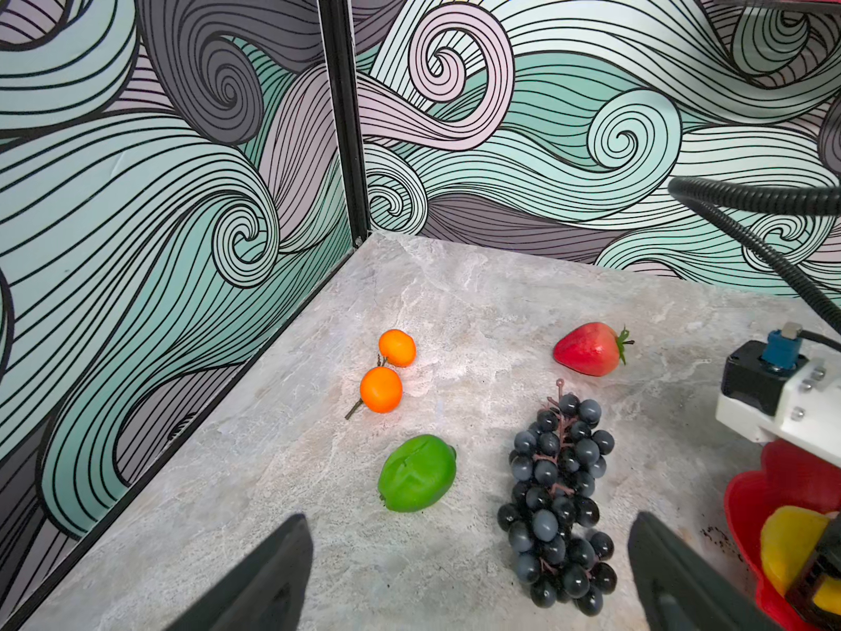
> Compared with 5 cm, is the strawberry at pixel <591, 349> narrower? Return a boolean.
False
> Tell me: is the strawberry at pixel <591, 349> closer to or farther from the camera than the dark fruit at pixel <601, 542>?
farther
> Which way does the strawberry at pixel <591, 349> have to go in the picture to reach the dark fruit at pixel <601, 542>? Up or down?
down
